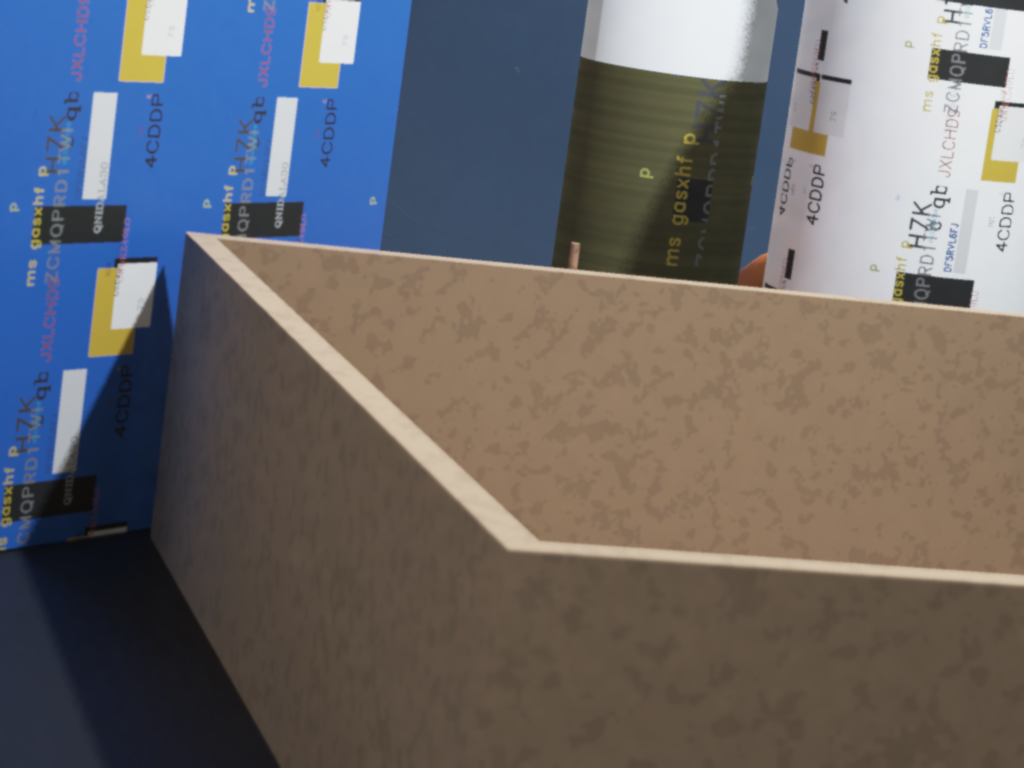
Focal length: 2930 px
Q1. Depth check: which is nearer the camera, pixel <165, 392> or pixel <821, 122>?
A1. Pixel <165, 392>, I think.

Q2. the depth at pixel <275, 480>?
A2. Roughly 57.3 centimeters.

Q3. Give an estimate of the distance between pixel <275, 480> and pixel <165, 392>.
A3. Just about 14.3 centimeters.

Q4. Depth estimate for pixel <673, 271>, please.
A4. 91.5 centimeters, roughly.

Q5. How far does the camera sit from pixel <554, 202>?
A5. 134.9 centimeters, roughly.

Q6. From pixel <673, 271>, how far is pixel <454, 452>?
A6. It's about 21.3 centimeters.

